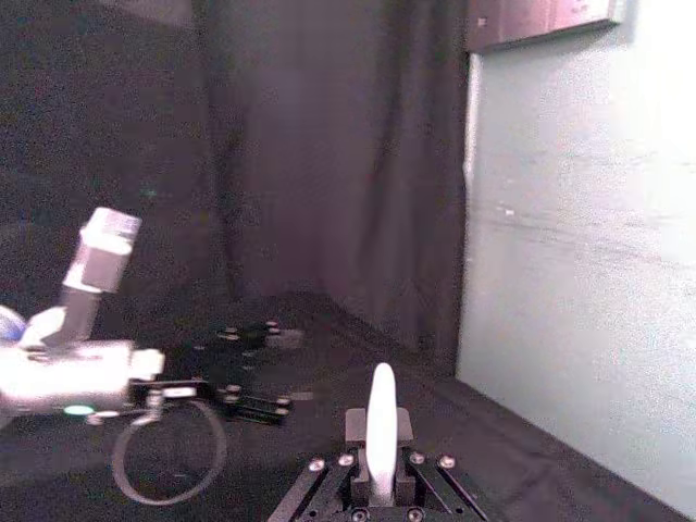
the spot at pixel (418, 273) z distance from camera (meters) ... 0.940
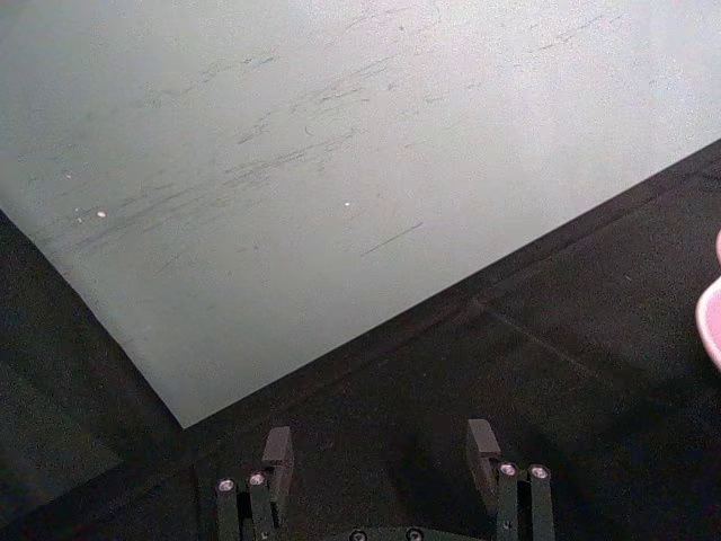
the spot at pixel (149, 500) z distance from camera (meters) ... 0.358
